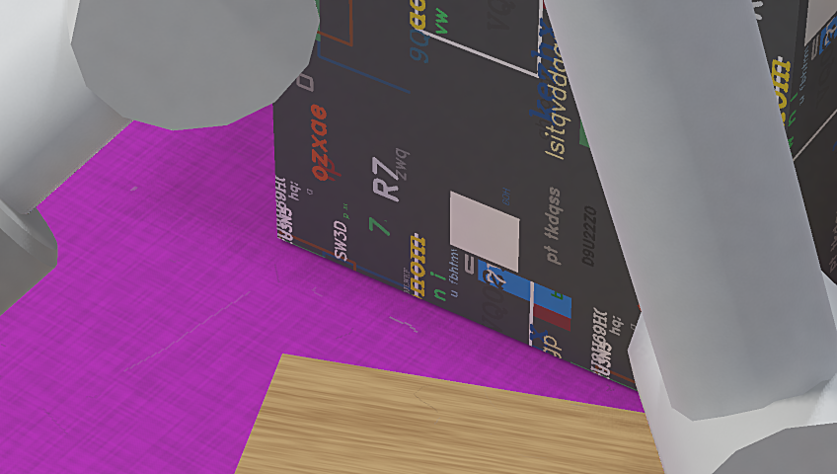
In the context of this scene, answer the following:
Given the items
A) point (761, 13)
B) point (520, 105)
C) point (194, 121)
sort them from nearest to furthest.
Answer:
point (194, 121), point (761, 13), point (520, 105)

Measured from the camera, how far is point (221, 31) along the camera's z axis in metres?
0.768

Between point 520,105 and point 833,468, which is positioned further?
point 520,105

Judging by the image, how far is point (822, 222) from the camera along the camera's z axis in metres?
1.030

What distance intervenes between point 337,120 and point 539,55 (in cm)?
9.6

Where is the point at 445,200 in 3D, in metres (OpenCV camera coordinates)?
(0.009, -0.012, 1.071)

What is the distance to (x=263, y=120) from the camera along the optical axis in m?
1.183

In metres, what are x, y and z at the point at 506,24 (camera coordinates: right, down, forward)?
(0.027, -0.066, 1.009)

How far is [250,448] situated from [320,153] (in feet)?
0.349

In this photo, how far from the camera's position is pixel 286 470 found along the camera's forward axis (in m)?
1.045

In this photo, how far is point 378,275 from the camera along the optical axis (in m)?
1.111

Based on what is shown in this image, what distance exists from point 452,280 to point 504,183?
55 millimetres

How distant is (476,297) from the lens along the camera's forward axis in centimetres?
109.0

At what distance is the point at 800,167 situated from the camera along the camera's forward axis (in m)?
0.992

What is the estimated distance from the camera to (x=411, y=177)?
1074mm

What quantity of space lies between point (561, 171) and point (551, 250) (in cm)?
3.4

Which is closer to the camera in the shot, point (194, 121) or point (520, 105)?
point (194, 121)

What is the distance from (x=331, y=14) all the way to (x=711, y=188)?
1.084ft

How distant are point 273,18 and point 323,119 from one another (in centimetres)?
31.4

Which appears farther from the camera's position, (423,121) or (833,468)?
(423,121)

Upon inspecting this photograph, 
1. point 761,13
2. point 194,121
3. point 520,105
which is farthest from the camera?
point 520,105

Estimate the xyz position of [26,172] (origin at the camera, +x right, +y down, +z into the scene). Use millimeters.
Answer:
(-93, -15, 777)

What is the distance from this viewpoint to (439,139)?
1056mm
